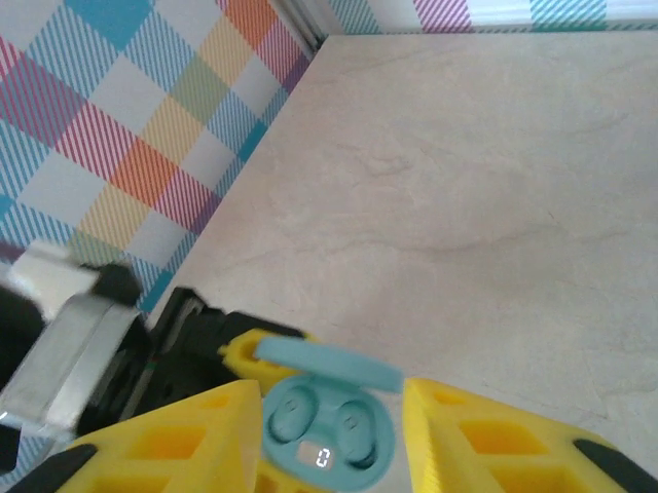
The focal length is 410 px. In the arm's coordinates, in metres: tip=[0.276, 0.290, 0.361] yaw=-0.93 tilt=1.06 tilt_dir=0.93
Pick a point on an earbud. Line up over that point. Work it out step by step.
Earbud: at (291, 420)
Spot straight below the gripper: (511, 460)
Error right in the image ≈ -0.052 m
Error up in the image ≈ 0.007 m
Image right, in the arm's axes = (cos(yaw), sin(yaw)) = (cos(-0.93), sin(-0.93)) = (0.598, -0.802)
Image up, in the arm's axes = (-sin(yaw), cos(yaw)) = (0.802, 0.598)
Move = error right · image right + error up · image up = -0.052 · (0.598, -0.802) + 0.007 · (0.802, 0.598) = (-0.025, 0.046) m
New position = tip + move = (0.276, 0.290) + (-0.025, 0.046) = (0.251, 0.336) m
Distance to move = √((-0.025)² + 0.046²) = 0.052 m
Lined up before moving (within 0.02 m)? 0.052 ≥ 0.02, so no
